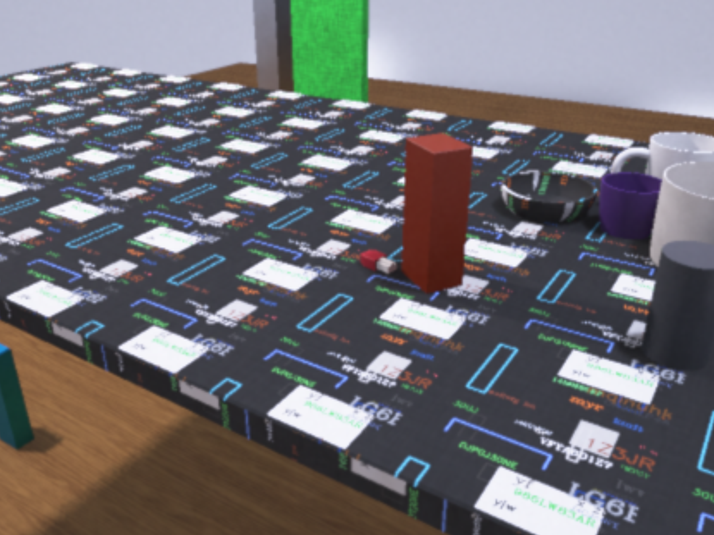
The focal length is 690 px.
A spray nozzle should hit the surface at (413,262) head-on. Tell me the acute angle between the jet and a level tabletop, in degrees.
0
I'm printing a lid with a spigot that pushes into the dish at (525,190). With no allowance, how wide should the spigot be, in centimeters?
10
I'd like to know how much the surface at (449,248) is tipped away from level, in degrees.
90
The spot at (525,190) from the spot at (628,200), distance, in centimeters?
15
